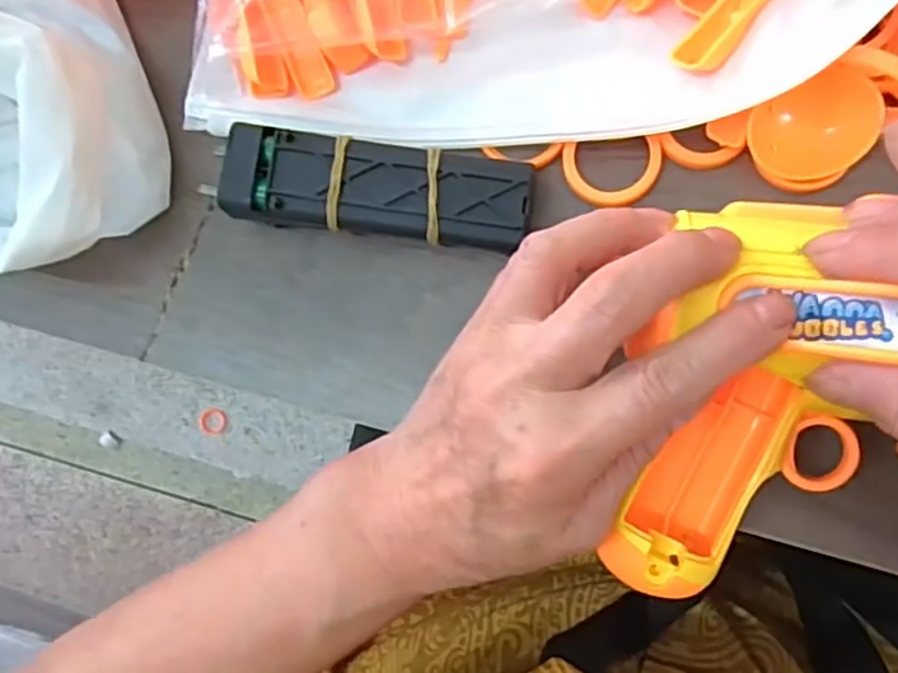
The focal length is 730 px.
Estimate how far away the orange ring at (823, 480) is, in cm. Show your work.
Edges: (782, 458), (861, 458)
Actual span ≈ 2.5 cm
Apparent span = 861 - 782 = 79 px
Depth = focal length * actual span / apparent span = 730 * 2.5 / 79 = 23.1 cm
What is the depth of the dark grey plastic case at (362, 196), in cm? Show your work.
Edges: (219, 172), (531, 210)
Actual span ≈ 11.2 cm
Apparent span = sqrt((531 - 219)^2 + (210 - 172)^2) = 314 px
Depth = focal length * actual span / apparent span = 730 * 11.2 / 314 = 26.0 cm
